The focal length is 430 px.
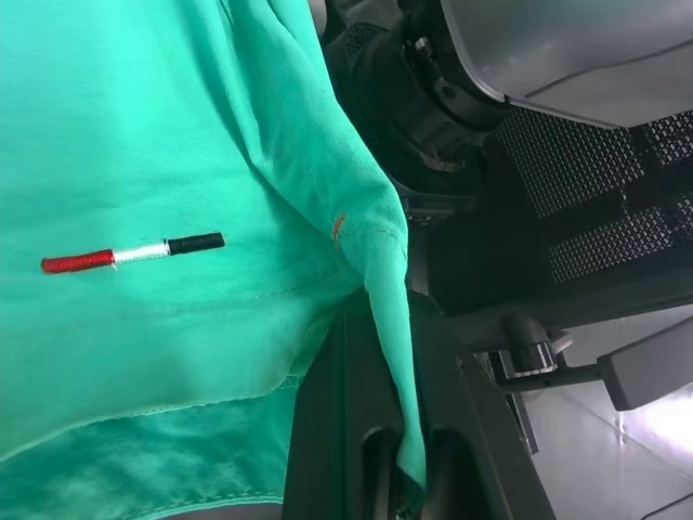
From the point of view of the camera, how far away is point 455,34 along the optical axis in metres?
0.15

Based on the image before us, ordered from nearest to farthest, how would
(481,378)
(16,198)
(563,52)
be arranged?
(481,378)
(16,198)
(563,52)

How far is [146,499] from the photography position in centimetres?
9.1

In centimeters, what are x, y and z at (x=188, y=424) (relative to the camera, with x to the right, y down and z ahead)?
(-3.4, 3.5, 9.2)

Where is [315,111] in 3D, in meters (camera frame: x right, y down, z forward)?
(-0.007, -0.034, 0.095)

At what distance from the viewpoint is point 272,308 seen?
0.09 m

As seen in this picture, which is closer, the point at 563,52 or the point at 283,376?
the point at 283,376

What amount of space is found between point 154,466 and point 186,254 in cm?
4.7

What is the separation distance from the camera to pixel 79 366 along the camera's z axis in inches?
3.09

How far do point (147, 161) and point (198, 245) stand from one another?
2.3cm

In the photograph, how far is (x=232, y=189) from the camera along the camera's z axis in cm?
10.4

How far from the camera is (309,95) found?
9.6 centimetres

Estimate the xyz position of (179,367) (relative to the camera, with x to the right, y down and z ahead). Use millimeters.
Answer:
(-32, 20, 82)

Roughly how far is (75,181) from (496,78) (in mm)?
141

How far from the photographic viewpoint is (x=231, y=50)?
0.346 feet

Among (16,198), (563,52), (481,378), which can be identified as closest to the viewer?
(481,378)

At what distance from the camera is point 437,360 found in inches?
2.64

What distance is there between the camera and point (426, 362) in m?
0.07

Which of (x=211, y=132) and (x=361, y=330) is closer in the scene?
(x=361, y=330)

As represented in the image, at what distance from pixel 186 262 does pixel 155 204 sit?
0.01 meters

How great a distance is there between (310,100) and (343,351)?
0.193 ft

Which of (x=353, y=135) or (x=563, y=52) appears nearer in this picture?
(x=353, y=135)
